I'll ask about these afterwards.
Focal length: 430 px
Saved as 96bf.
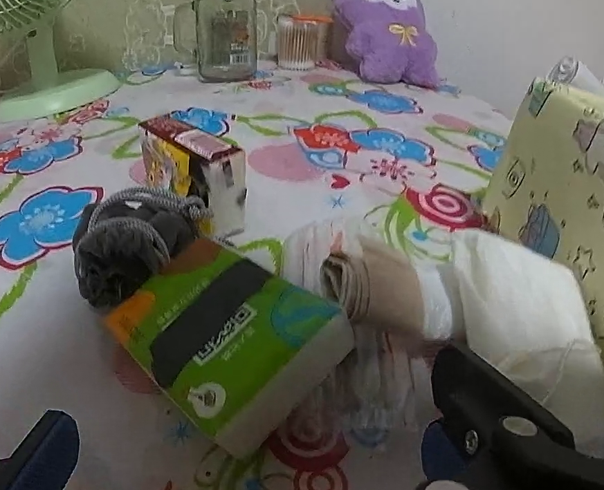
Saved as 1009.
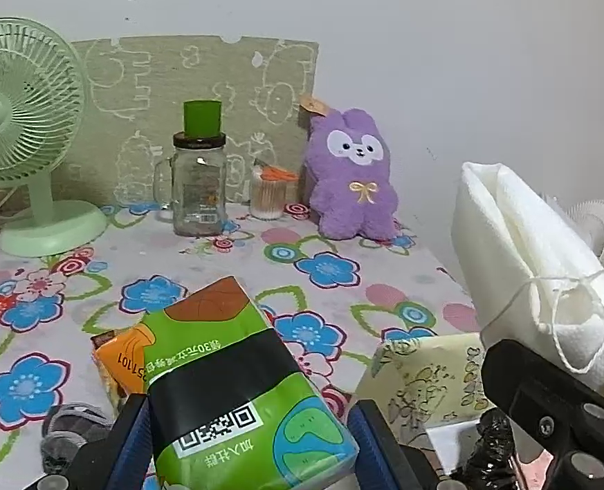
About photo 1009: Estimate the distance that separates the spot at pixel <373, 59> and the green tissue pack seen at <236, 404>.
67.7 centimetres.
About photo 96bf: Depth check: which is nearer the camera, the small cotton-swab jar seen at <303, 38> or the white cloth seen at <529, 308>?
The white cloth.
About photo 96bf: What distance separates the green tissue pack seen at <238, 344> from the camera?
11.7 centimetres.
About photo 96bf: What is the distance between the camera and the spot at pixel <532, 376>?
10.5 centimetres.
